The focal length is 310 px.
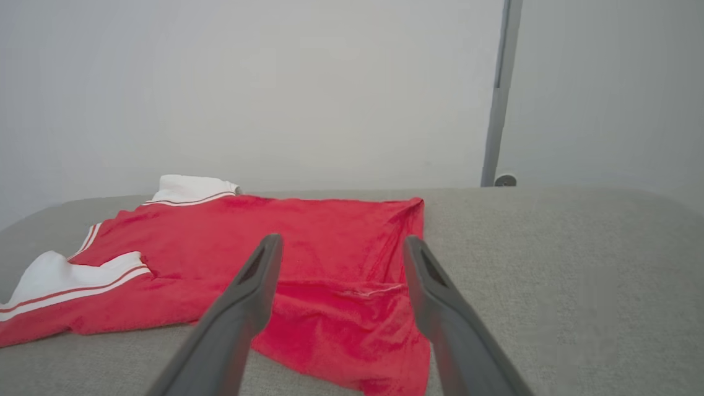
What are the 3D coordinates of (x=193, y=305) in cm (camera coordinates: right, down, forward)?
(-13.2, 9.0, 25.0)

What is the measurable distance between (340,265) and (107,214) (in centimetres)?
40.1

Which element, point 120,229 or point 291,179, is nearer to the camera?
point 120,229

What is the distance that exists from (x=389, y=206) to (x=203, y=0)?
1.641 ft

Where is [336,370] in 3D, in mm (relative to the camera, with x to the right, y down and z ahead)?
(-10, 113, 201)

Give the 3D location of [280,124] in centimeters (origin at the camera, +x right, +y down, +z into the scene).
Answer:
(-14.8, -15.3, 62.5)

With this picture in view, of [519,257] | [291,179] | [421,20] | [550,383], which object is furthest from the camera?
[291,179]

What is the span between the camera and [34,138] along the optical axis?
68.6 cm

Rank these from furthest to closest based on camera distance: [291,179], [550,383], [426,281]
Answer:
[291,179], [550,383], [426,281]

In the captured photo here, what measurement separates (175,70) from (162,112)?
103mm

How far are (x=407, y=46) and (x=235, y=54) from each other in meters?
0.320

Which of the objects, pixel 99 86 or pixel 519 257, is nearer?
pixel 519 257

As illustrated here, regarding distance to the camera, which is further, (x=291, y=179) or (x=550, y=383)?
(x=291, y=179)

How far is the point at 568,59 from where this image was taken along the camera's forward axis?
20.98 inches

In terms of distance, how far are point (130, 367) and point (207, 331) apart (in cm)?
24.3

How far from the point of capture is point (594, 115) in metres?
0.577

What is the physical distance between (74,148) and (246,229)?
669 mm

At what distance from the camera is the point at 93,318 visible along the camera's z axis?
254mm

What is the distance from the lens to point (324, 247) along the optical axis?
32.3 cm

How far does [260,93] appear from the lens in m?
0.595

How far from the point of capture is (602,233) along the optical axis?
1.060 ft

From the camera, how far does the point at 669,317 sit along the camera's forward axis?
0.232m

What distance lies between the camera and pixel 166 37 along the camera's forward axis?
554 mm
